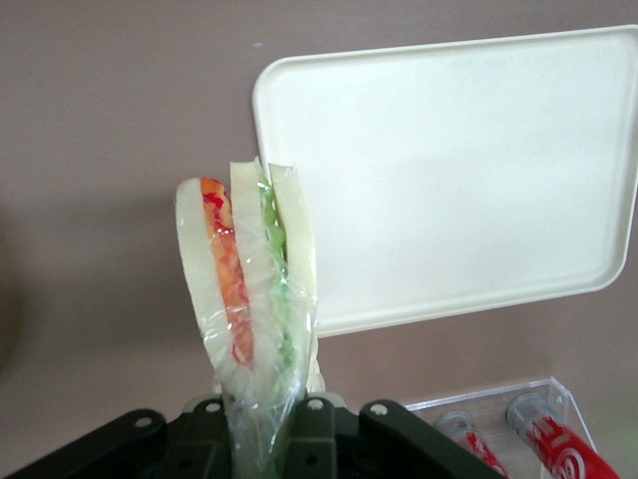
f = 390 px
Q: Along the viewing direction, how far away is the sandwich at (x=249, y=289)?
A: 126 mm.
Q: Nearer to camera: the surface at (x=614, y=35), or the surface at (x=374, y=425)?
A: The surface at (x=374, y=425).
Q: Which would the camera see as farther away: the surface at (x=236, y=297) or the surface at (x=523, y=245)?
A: The surface at (x=523, y=245).
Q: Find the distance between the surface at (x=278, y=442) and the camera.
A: 108 mm.
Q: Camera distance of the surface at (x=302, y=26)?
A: 322 mm.
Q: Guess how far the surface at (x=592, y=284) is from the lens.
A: 436 mm.
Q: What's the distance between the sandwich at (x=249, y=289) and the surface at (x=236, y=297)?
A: 5 mm.
